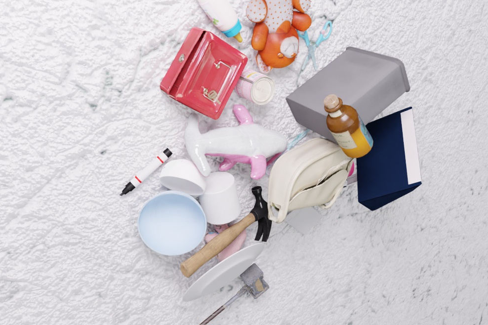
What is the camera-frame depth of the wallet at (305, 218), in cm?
128.8
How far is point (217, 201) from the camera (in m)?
1.028
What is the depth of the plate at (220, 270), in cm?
113.5
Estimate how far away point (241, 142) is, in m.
0.987
